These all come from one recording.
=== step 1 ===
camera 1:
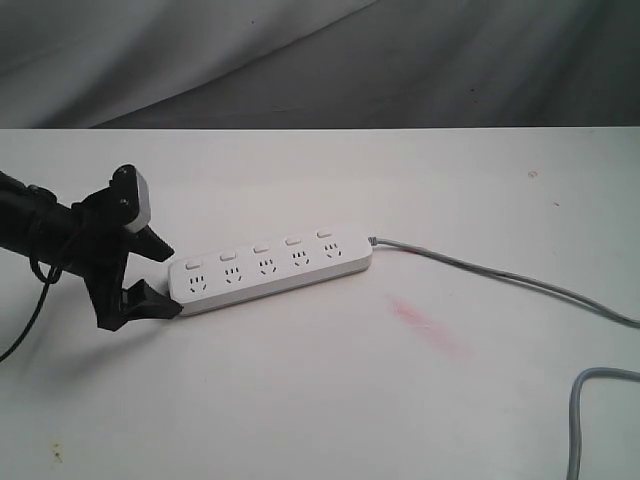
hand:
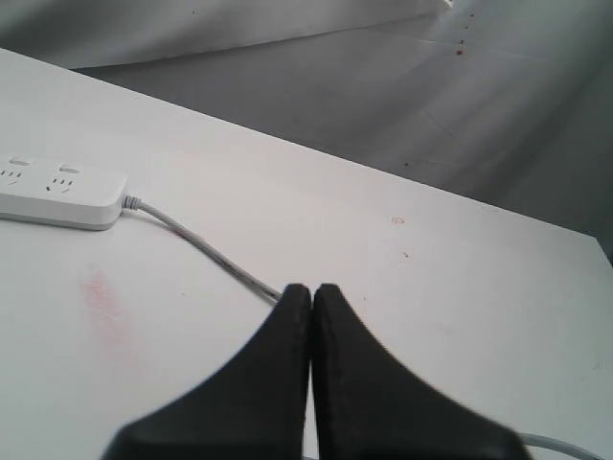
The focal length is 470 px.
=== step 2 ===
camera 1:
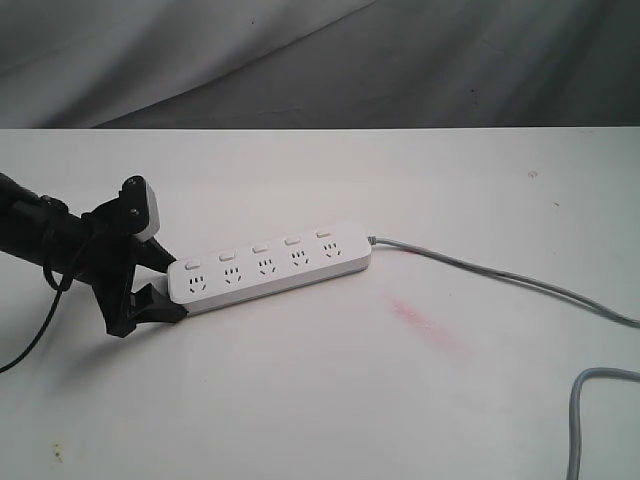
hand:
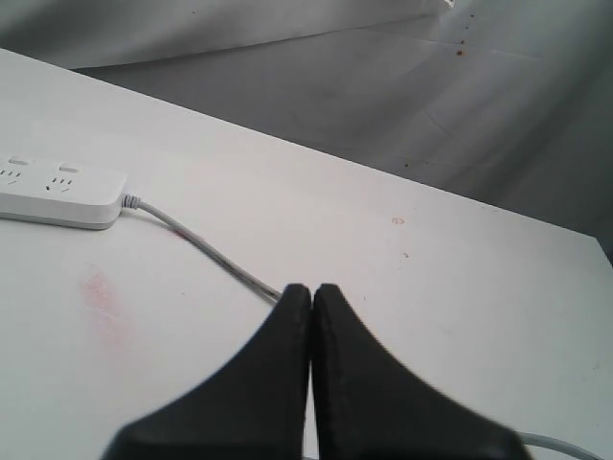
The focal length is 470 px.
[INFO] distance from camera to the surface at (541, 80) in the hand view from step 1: 860 mm
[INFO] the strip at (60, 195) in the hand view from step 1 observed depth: 409 mm
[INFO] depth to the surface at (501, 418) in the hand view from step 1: 360 mm
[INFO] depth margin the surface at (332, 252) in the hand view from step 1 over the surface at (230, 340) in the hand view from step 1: 126 mm
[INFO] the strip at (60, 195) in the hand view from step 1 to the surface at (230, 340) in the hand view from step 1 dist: 197 mm
